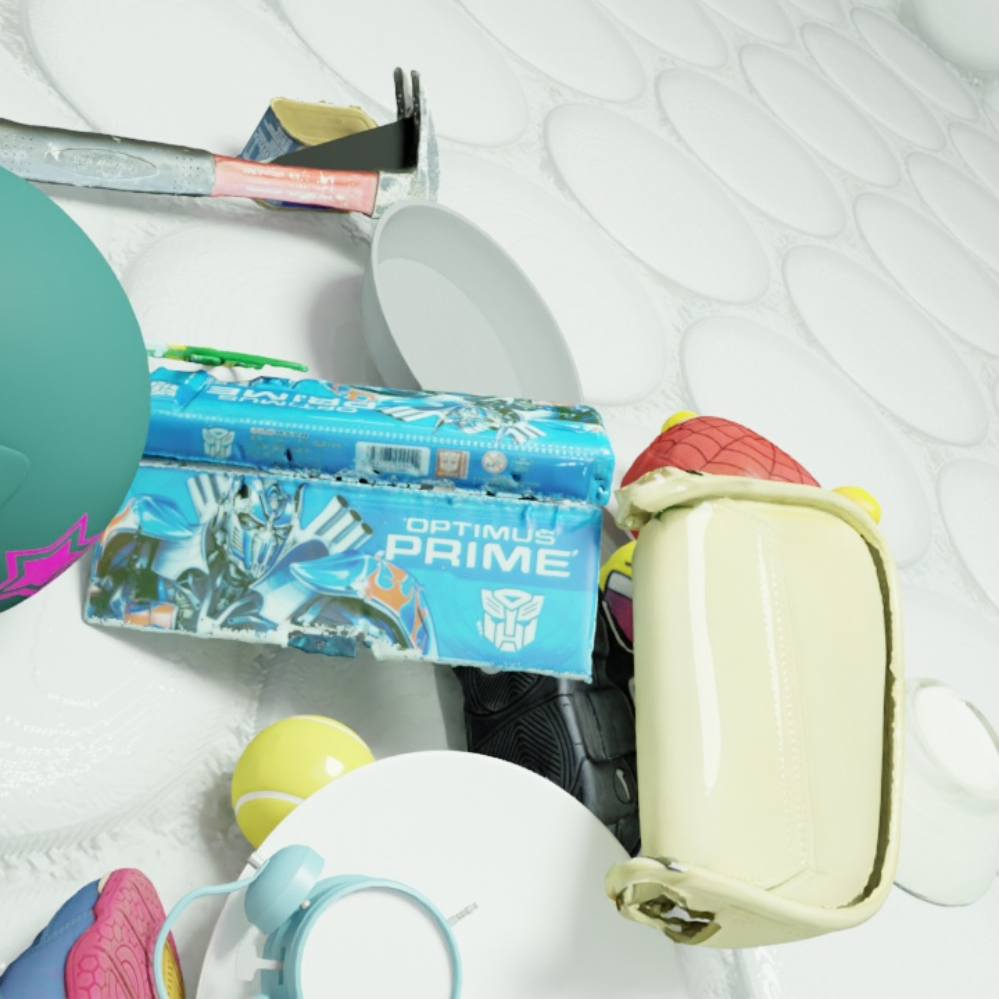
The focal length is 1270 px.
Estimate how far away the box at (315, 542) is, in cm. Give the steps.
Endpoints: (91, 555), (597, 605)
Real span: about 24.7 cm
Apparent span = sqrt((597 - 91)^2 + (605 - 555)^2) = 508 px
Depth = focal length * real span / apparent span = 1270 * 24.7 / 508 = 61.8 cm
